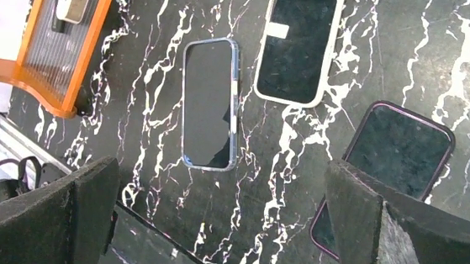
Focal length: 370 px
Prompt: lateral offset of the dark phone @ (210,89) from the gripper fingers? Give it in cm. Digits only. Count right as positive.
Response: -2.3

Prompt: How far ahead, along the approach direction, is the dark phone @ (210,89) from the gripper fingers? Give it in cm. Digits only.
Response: 21.9

